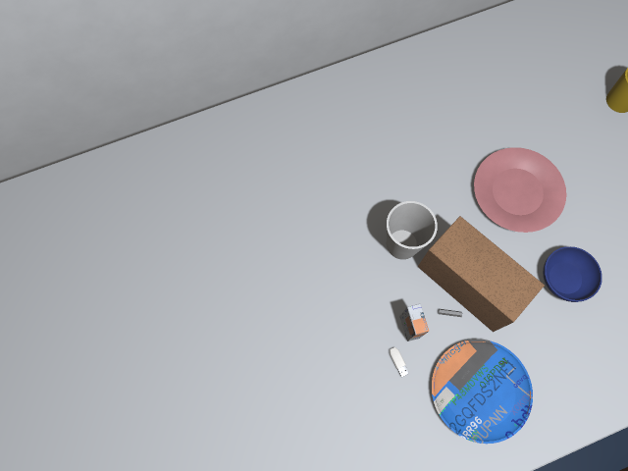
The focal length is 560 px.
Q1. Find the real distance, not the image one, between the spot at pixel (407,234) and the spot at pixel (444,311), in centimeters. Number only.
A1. 13

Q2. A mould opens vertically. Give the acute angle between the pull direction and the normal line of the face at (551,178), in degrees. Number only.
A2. 15

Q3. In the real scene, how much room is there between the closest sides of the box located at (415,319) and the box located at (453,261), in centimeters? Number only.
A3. 6

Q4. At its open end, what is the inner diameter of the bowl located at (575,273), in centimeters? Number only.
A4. 8

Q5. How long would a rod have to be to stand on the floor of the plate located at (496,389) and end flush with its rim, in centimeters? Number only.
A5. 1

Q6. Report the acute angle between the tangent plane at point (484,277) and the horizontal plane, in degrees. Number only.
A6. 0

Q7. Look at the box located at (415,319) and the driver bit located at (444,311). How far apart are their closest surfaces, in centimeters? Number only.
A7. 4

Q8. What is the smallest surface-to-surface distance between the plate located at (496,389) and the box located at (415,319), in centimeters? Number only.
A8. 4

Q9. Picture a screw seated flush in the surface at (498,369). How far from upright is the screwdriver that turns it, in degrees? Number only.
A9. 1

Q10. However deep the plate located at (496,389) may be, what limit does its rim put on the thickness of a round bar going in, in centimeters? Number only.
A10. 13

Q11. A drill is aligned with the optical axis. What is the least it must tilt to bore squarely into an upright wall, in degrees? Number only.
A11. 72

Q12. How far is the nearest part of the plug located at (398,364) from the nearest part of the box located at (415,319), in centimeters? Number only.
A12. 2

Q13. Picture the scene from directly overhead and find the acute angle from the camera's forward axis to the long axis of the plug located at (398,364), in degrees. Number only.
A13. 23

